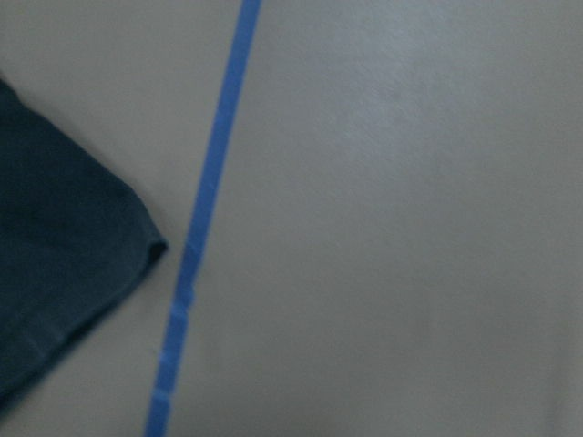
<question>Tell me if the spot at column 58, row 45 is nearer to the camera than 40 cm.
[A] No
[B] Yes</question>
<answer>[B] Yes</answer>
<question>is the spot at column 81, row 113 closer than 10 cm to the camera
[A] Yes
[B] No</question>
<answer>[B] No</answer>
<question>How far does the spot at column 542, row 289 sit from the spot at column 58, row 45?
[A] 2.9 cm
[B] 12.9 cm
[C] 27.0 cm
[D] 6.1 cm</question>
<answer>[C] 27.0 cm</answer>
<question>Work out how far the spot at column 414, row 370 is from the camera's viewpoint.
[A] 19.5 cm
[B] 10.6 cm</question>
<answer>[A] 19.5 cm</answer>
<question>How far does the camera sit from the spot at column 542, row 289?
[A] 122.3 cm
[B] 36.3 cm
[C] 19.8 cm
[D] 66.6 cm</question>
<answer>[C] 19.8 cm</answer>
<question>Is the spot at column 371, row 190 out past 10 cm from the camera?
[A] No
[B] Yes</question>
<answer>[B] Yes</answer>
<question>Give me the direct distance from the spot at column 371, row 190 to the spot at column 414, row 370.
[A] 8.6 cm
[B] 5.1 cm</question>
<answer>[A] 8.6 cm</answer>
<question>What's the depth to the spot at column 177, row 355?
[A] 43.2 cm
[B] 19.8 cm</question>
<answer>[B] 19.8 cm</answer>
